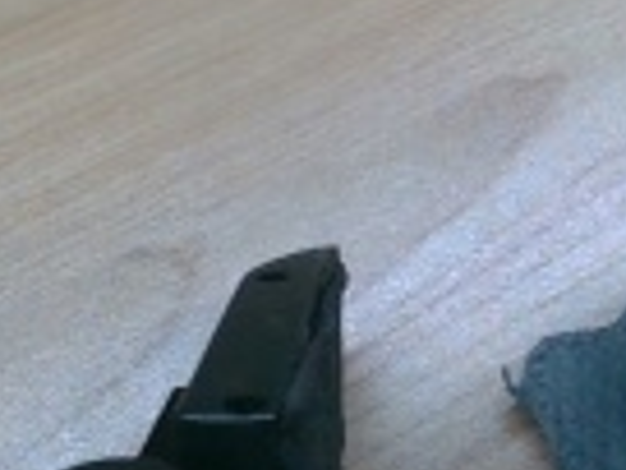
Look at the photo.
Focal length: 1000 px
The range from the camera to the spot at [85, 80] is 5 inches.
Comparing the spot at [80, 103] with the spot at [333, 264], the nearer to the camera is the spot at [333, 264].
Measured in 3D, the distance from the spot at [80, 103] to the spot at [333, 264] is 2 inches.
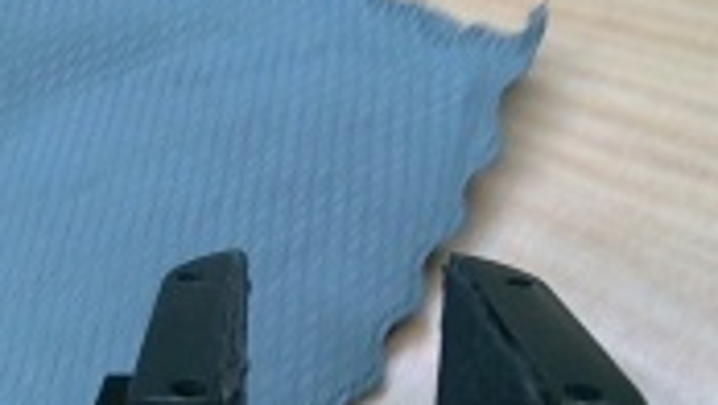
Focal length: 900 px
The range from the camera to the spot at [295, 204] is 6 inches.
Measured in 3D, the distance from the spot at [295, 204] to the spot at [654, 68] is 3 inches.
